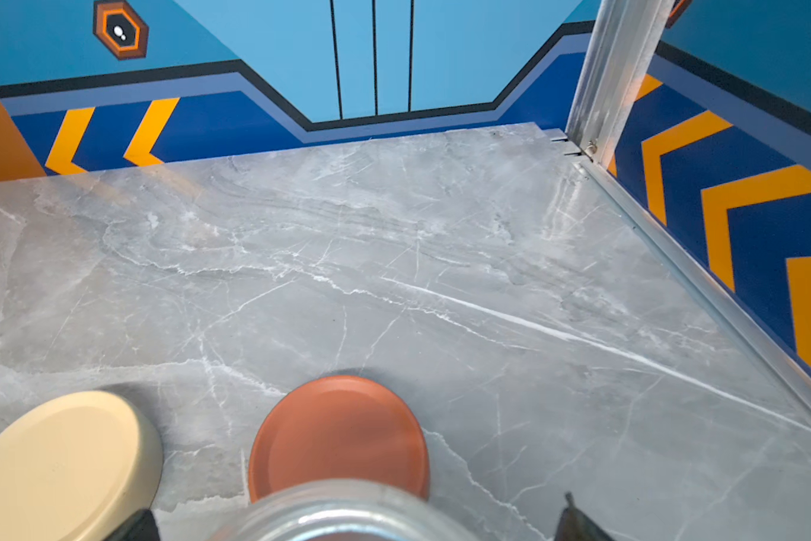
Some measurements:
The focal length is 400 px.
Find: distance between gripper tips and the reddish-brown round lid seen at (342, 428).
Answer:
About 9.9 cm.
need to line the fingers up with the smooth beige round lid seen at (66, 473), which way, left or right?
Answer:
Left!
Along the line the hand is pointing, how far ahead of the fingertips does the smooth beige round lid seen at (66, 473) lie?
Answer:
6.9 cm.
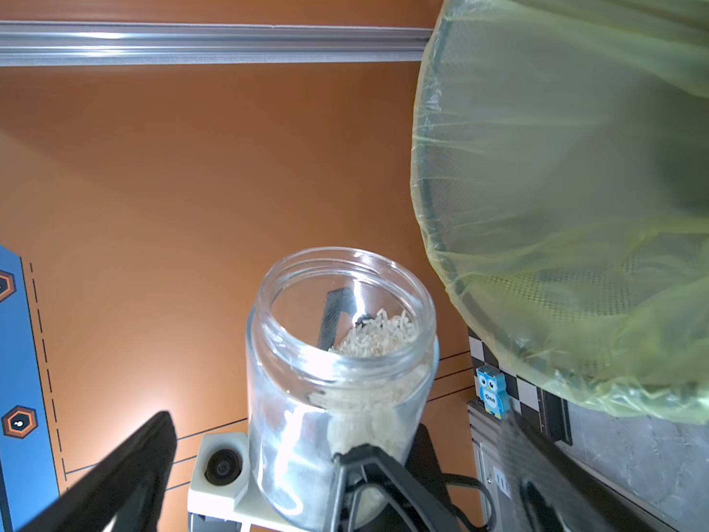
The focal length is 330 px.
Find: distance between gripper tips and the jar.
Answer:
About 3.2 cm.
need to line the fingers up with the bagged bin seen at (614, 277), which way, left or right?
Answer:
Right!
Along the line the hand is pointing, how far ahead of the fingertips does the bagged bin lie?
Answer:
14.6 cm.
